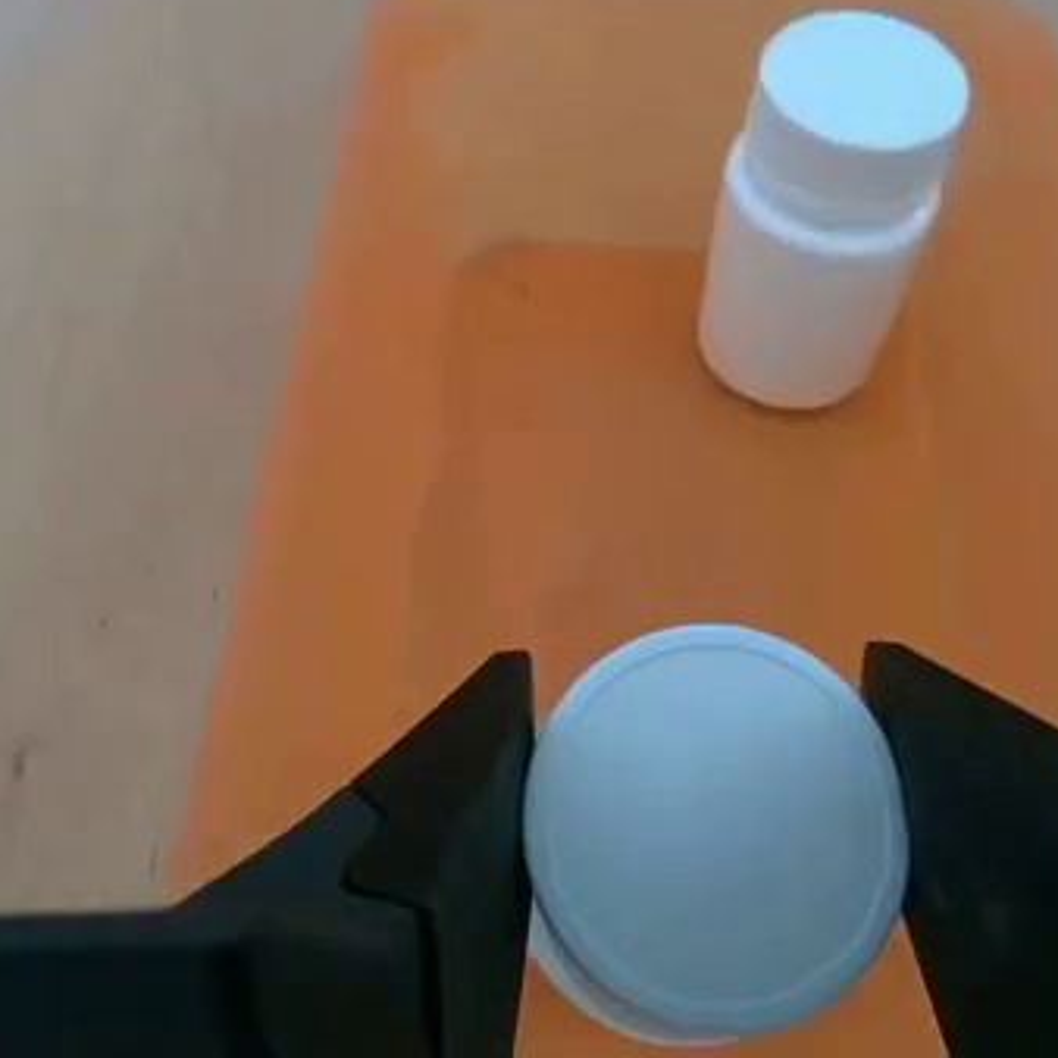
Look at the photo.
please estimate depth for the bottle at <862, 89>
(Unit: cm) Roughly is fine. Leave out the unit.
17

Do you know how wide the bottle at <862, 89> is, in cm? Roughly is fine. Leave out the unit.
4

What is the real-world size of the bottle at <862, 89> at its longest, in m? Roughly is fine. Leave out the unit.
0.08

